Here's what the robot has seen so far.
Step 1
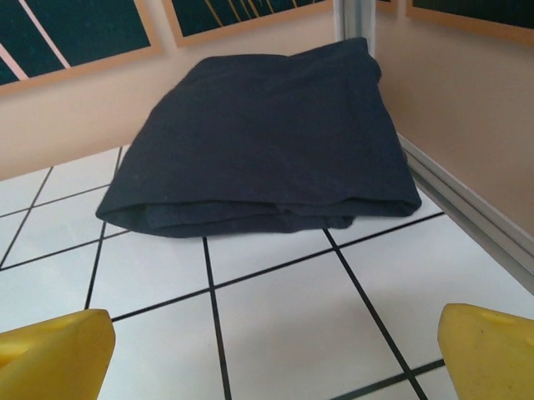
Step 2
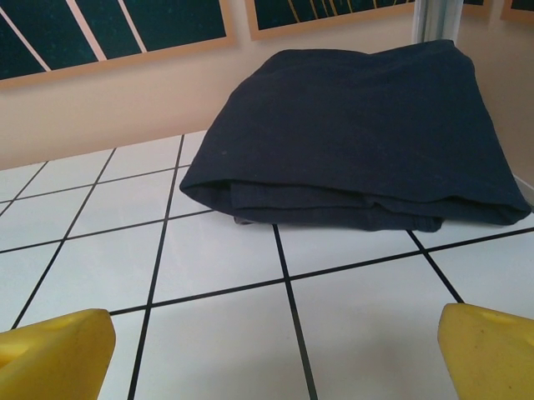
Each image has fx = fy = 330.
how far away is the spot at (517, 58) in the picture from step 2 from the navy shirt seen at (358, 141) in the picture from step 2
Somewhere around 223 mm.
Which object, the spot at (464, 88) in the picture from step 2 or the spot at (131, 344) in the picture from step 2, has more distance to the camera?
The spot at (464, 88) in the picture from step 2 is the more distant one.
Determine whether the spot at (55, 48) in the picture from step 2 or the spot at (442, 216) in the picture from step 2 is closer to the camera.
The spot at (442, 216) in the picture from step 2 is closer.
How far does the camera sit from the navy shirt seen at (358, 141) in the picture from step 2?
Roughly 240 mm.
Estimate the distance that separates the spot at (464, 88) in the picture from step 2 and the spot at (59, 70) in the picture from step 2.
About 463 mm.
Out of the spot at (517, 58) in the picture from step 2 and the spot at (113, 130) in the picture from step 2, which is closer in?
That would be the spot at (517, 58) in the picture from step 2.
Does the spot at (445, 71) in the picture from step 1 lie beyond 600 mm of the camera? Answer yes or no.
no
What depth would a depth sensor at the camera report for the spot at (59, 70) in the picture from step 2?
Roughly 422 mm from the viewpoint.
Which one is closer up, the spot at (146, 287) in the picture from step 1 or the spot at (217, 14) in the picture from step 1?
The spot at (146, 287) in the picture from step 1 is in front.
